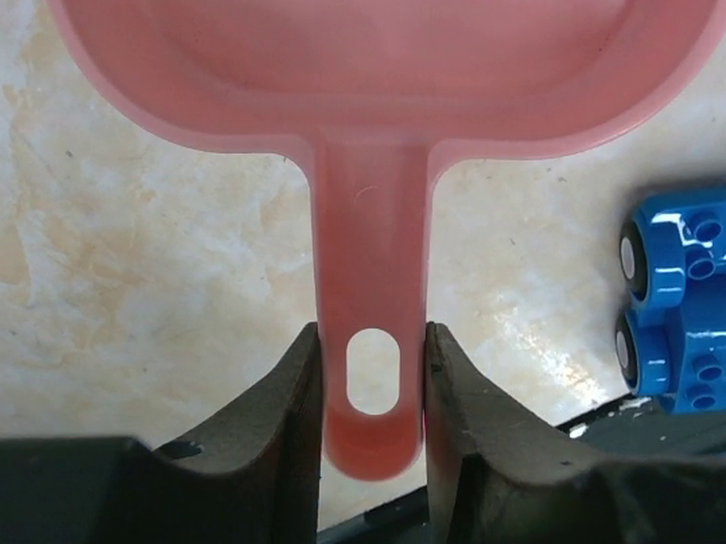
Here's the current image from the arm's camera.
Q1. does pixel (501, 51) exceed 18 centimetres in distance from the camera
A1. No.

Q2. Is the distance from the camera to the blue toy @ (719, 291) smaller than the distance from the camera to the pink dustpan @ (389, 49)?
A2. No.

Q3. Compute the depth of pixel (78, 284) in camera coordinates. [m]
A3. 0.250 metres.

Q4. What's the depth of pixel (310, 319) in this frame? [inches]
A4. 10.0 inches.

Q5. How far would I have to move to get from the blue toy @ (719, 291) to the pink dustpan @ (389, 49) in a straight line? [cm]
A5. 14.7 centimetres.

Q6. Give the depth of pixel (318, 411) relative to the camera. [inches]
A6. 4.0 inches.

